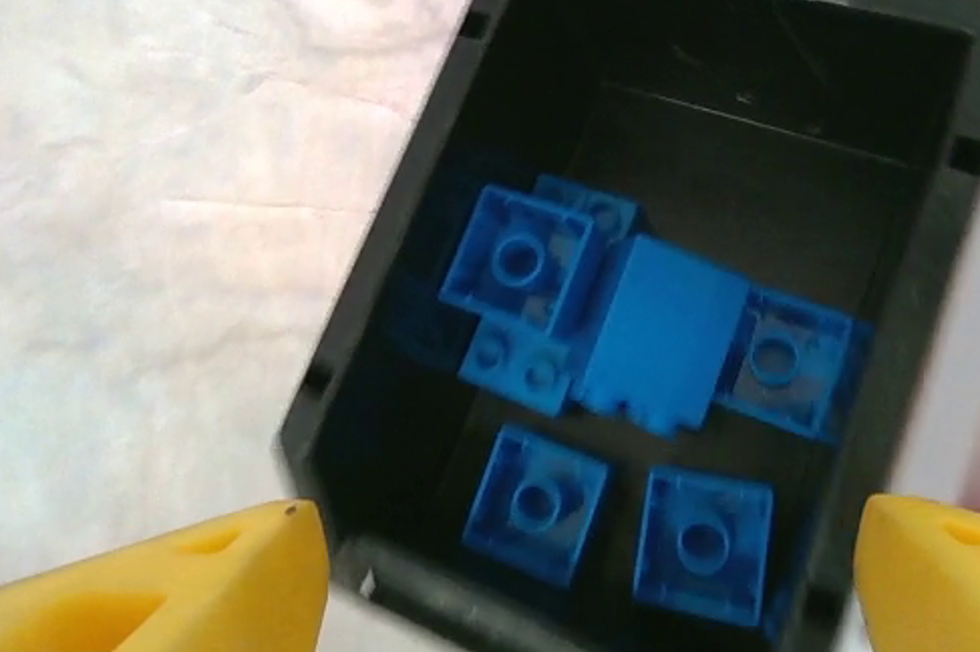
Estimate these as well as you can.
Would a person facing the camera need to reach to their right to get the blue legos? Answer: No
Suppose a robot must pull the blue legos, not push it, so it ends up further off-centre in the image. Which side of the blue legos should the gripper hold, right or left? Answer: Right
